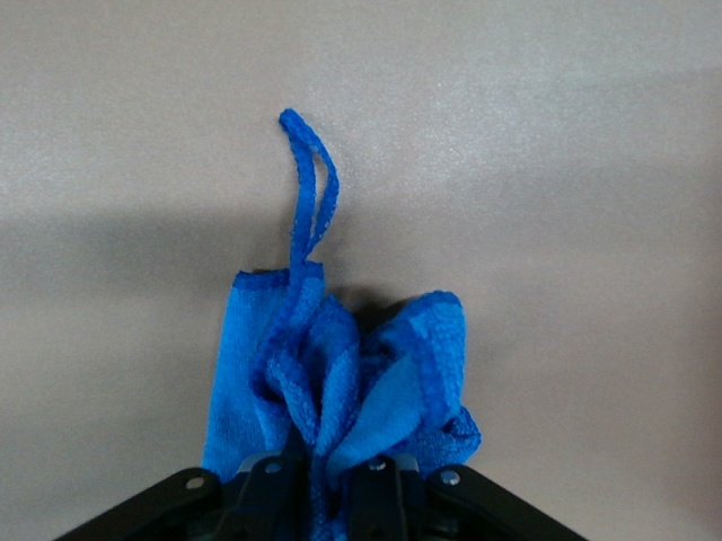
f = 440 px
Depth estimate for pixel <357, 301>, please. About 15.1 centimetres.
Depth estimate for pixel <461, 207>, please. About 14.7 centimetres.
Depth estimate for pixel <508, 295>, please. About 15.4 centimetres.
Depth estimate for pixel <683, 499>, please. About 17.4 centimetres.
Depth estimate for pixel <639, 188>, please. About 15.0 centimetres.
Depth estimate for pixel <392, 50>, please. About 13.7 centimetres.
